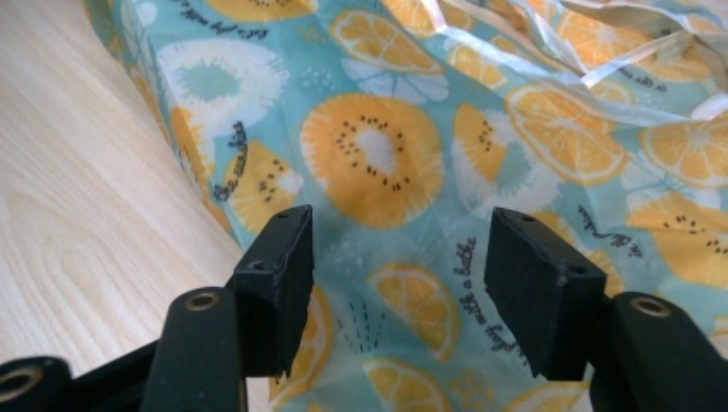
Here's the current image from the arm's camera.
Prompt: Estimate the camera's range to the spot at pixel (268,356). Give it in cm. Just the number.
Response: 6.7

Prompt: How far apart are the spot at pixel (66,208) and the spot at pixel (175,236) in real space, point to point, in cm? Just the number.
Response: 6.6

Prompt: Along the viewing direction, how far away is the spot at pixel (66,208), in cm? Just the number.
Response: 18.9

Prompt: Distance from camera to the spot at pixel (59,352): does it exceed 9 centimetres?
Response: Yes.

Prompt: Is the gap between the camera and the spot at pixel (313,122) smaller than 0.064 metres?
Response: No.

